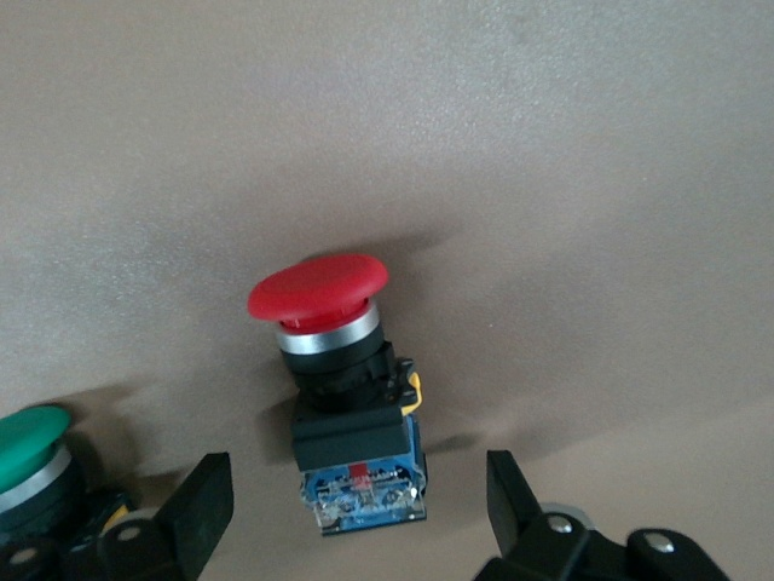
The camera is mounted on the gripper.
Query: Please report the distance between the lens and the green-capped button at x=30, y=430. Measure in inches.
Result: Roughly 5.7 in.
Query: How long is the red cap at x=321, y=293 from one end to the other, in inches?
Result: Roughly 1.6 in.
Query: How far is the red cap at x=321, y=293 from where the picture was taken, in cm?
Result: Roughly 12.7 cm.
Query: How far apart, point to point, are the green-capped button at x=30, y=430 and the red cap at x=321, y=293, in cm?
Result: Roughly 10.5 cm.
